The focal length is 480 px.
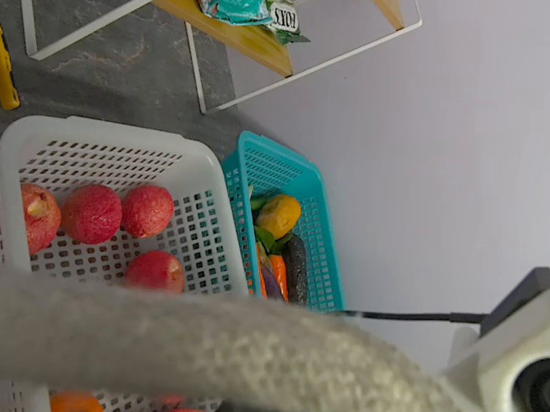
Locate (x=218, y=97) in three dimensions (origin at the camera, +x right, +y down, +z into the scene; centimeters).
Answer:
(-9.0, -17.5, 82.4)

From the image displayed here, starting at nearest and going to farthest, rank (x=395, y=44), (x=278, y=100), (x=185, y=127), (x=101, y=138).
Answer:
(x=101, y=138) → (x=185, y=127) → (x=395, y=44) → (x=278, y=100)

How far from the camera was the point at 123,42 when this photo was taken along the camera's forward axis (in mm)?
657

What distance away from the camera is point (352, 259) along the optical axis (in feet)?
2.762

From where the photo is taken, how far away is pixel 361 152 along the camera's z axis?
82.7cm

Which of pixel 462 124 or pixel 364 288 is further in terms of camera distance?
pixel 364 288

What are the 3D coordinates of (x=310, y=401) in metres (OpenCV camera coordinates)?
(0.006, 0.026, 0.073)

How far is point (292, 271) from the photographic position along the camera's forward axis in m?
0.799

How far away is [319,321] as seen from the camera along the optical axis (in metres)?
0.077

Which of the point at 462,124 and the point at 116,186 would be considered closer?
the point at 116,186

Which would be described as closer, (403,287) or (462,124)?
(462,124)

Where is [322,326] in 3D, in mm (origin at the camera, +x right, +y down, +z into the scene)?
(8, 17, 76)

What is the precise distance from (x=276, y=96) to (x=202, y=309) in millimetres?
853

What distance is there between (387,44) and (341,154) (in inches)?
7.63

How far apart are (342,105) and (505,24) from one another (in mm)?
290

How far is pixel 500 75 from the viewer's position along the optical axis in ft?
2.351

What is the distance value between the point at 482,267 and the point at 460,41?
0.341 meters

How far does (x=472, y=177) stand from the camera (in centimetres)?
74.4

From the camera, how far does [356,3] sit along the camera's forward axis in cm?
82.4

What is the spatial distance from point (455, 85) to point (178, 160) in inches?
18.21

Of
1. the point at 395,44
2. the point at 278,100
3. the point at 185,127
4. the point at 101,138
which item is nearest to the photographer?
the point at 101,138

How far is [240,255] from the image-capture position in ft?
1.906

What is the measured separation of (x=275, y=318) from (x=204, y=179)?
0.515 m
